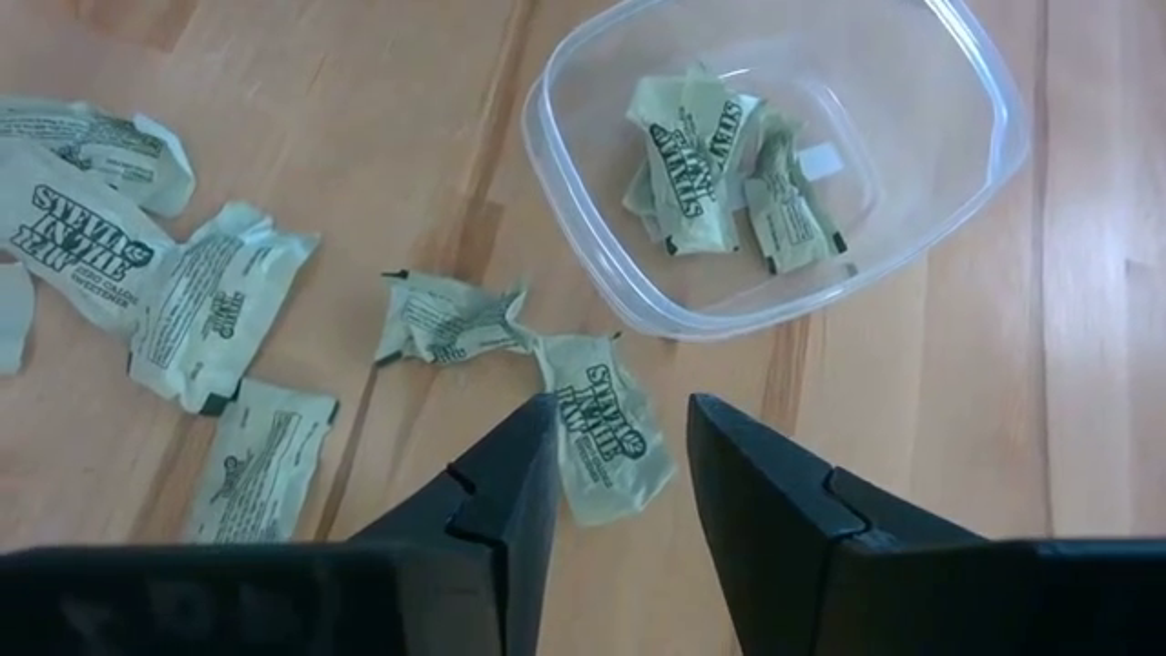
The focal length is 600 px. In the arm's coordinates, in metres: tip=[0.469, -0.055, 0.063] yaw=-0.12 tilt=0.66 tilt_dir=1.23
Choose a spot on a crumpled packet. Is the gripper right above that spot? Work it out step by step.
Crumpled packet: at (603, 438)
Where the gripper would land: (580, 452)
Offset right in the image: about 0.007 m
Offset up in the image: about 0.004 m
Image right, in the arm's axes = (cos(yaw), sin(yaw)) = (cos(-0.12), sin(-0.12)) = (0.993, -0.120)
Image up, in the arm's axes = (-sin(yaw), cos(yaw)) = (0.120, 0.993)
Move = offset right * image right + offset up * image up = 0.007 * (0.993, -0.120) + 0.004 * (0.120, 0.993) = (0.007, 0.003) m
Goal = tip + move = (0.469, -0.055) + (0.007, 0.003) = (0.476, -0.052) m
Length of the move = sqrt(0.007^2 + 0.003^2) = 0.008 m
Lined up (within 0.02 m)? 0.008 < 0.02, so yes
